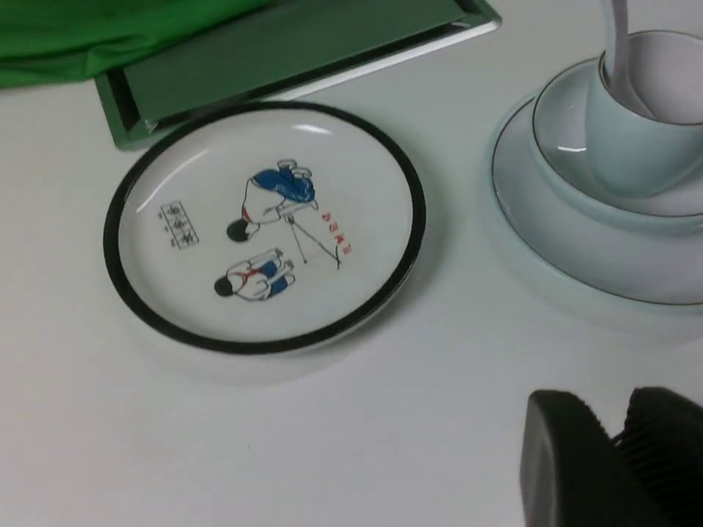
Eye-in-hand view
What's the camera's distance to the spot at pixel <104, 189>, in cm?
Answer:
44.2cm
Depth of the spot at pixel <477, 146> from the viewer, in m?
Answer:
0.445m
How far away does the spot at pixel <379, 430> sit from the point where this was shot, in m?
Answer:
0.339m
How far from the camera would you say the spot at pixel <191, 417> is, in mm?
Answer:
348mm
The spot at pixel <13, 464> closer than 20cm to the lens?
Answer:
No
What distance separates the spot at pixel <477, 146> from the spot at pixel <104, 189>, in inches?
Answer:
9.9in
